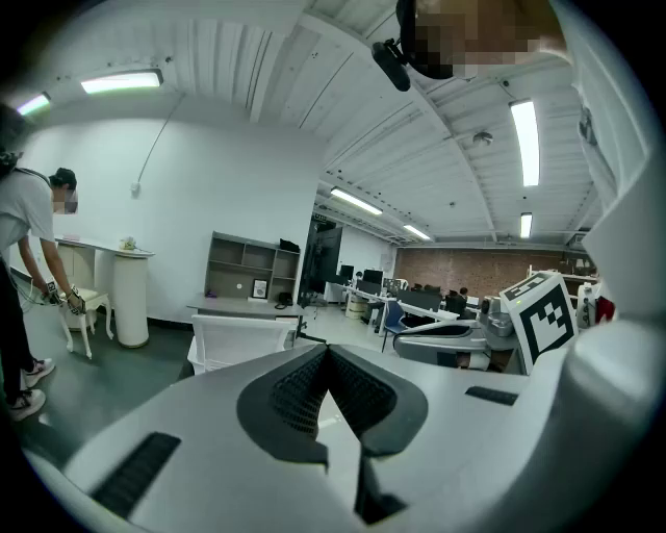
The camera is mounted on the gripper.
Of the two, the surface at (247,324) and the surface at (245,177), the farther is the surface at (245,177).
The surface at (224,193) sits 1.3 meters from the camera.
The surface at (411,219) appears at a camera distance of 4.0 meters.
